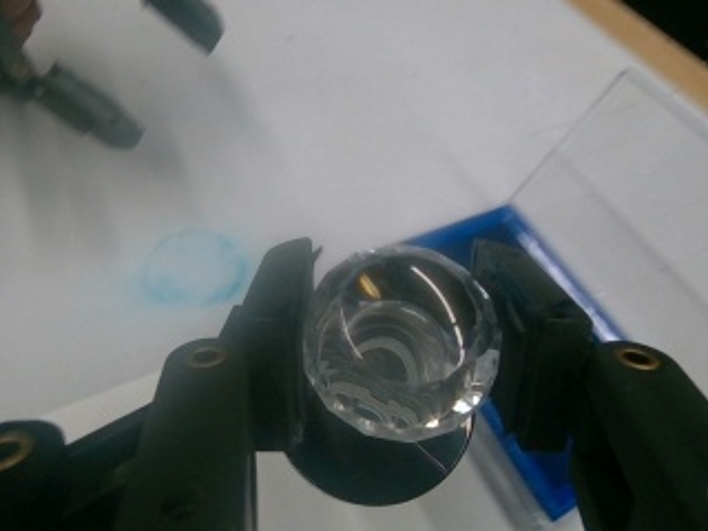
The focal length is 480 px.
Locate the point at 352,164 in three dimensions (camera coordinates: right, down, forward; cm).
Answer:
(-0.1, -6.0, 28.7)

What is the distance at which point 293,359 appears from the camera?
7.9cm

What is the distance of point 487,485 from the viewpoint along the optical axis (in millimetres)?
193

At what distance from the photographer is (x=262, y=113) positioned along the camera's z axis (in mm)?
302

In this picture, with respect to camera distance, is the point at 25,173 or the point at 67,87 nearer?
the point at 67,87

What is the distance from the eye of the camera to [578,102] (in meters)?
0.35

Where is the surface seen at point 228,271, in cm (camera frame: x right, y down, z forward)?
(-6.1, 0.3, 23.5)

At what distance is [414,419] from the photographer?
0.265 ft

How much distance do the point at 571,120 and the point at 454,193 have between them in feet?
0.41

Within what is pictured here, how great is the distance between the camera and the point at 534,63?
0.38 m

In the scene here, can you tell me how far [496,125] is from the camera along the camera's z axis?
326 mm

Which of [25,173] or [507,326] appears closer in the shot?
[507,326]

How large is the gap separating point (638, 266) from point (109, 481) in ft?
0.93

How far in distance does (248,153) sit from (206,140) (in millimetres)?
27

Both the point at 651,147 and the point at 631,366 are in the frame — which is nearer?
the point at 631,366

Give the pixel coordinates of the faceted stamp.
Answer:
(399, 344)

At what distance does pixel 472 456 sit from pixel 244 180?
0.599ft

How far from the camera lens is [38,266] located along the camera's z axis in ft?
0.74
